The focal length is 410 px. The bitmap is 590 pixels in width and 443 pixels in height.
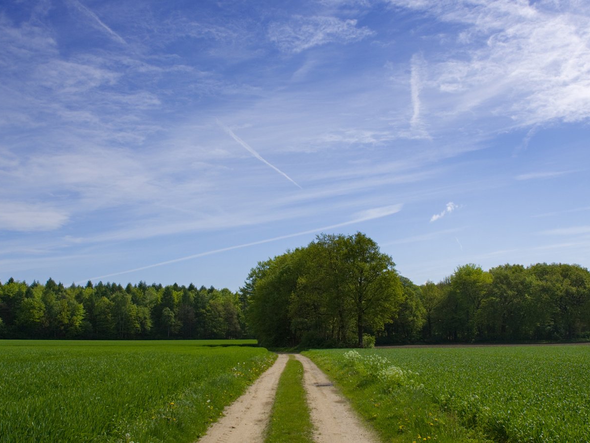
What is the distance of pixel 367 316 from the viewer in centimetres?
5937

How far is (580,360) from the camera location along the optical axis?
26.3 m

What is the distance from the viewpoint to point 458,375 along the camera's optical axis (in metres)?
17.4

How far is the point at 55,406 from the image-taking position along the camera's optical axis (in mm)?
9929

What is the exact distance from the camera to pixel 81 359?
1041 inches

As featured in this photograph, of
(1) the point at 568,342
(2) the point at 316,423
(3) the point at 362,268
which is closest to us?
(2) the point at 316,423

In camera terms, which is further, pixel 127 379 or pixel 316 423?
pixel 127 379

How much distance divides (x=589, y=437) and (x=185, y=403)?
1057 cm

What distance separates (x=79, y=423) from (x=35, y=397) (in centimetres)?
340

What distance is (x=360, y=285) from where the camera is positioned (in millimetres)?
59380

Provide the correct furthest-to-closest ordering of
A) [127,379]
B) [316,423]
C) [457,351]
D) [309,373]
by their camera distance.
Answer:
[457,351] > [309,373] > [127,379] > [316,423]

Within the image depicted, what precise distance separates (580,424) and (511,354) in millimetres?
29762

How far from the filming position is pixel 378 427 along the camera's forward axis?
11897 millimetres

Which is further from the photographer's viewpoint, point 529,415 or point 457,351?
point 457,351

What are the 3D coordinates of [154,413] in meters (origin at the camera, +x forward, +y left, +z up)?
(11.79, 4.01, -5.50)

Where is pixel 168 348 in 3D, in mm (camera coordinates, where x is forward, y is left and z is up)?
(52556, 16073, -16235)

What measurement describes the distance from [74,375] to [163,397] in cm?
513

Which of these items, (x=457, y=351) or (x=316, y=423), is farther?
(x=457, y=351)

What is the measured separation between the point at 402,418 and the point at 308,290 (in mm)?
53849

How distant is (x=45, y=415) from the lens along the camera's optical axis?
9.00 metres

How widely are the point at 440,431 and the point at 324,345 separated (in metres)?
54.9

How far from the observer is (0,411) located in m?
9.11

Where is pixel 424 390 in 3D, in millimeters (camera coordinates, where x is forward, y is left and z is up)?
(14209, -4428, -5831)
